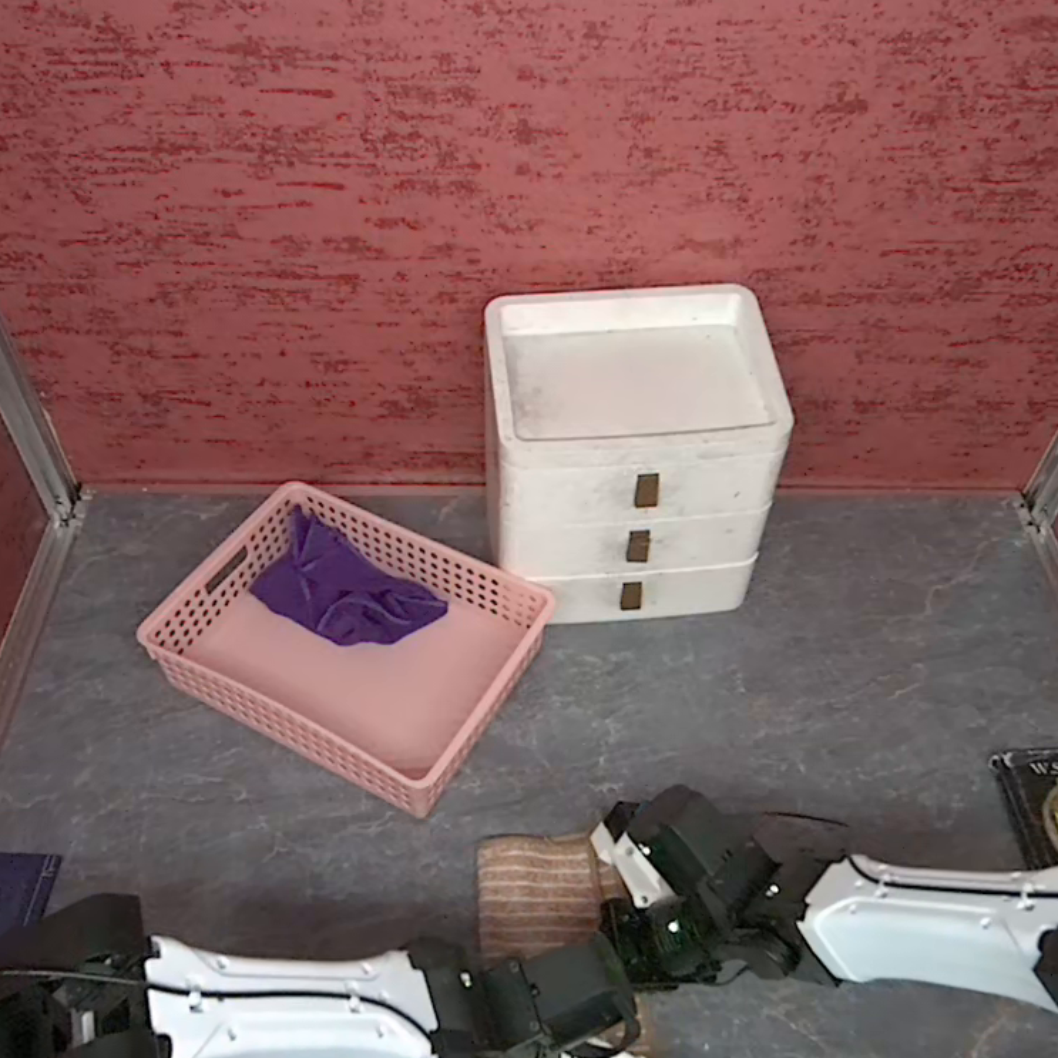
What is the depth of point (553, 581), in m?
1.055
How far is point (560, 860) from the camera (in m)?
0.931
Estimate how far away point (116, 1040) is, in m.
0.434
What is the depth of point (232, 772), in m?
1.000
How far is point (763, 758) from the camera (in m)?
1.014
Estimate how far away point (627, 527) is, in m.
1.003
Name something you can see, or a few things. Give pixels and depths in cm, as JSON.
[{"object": "purple dishcloth", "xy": [326, 585], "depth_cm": 110.0}, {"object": "white three-drawer organizer", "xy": [628, 503], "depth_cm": 97.7}, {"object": "pink plastic basket", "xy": [400, 718], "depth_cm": 103.9}]
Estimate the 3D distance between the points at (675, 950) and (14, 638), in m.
0.814
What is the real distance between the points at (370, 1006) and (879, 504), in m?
0.918
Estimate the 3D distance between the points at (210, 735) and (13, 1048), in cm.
57.0
